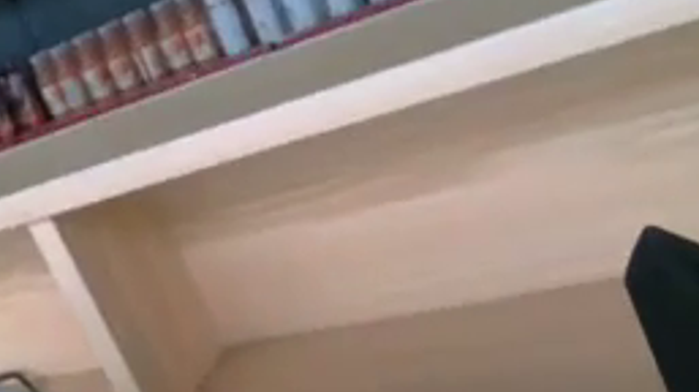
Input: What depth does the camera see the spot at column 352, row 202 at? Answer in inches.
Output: 21.5 inches.
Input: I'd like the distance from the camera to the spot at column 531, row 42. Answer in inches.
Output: 15.2 inches.
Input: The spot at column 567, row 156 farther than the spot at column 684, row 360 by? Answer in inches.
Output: 15.3 inches.
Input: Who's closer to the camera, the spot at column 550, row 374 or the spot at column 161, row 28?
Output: The spot at column 550, row 374.
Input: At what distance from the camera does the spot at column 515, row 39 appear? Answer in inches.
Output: 15.3 inches.
